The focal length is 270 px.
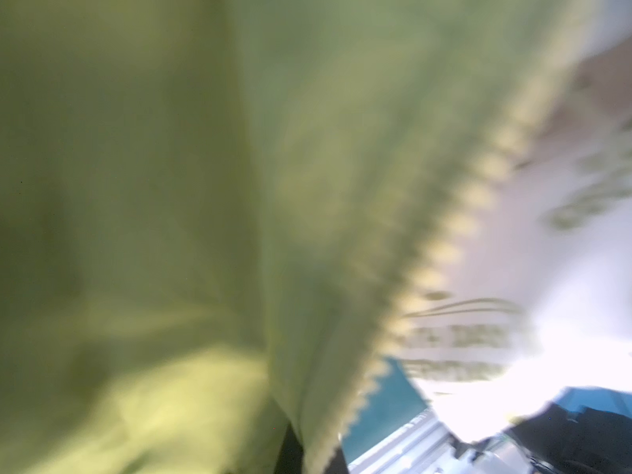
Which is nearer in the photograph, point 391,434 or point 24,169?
point 24,169

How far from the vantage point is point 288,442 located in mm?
75

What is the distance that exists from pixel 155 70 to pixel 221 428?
13.7 cm

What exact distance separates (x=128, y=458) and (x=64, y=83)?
0.395 feet

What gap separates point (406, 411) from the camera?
0.760ft

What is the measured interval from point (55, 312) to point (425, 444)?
1.078 feet

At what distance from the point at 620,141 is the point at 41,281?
0.150m

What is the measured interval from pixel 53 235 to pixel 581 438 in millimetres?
469

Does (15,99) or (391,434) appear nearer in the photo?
(15,99)

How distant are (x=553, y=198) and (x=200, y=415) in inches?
6.02

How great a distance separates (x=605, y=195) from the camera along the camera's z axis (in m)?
0.073

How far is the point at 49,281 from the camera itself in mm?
64

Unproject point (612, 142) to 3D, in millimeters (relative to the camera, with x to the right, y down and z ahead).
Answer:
(77, -23, 73)

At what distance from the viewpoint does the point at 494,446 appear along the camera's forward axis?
0.069m

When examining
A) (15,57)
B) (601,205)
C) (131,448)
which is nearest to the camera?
(15,57)

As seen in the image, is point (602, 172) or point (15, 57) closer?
point (15, 57)

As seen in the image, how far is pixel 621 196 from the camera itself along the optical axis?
72 mm

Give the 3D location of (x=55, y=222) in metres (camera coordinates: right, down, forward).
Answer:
(-0.062, -0.003, 0.061)

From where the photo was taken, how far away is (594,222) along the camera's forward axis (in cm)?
7.5

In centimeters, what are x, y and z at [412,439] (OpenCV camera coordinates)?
(9.4, 18.6, 24.9)

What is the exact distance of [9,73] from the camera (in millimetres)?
53

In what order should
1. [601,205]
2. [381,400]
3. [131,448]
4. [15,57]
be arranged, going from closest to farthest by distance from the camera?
1. [15,57]
2. [601,205]
3. [131,448]
4. [381,400]

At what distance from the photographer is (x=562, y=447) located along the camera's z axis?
28.8 cm
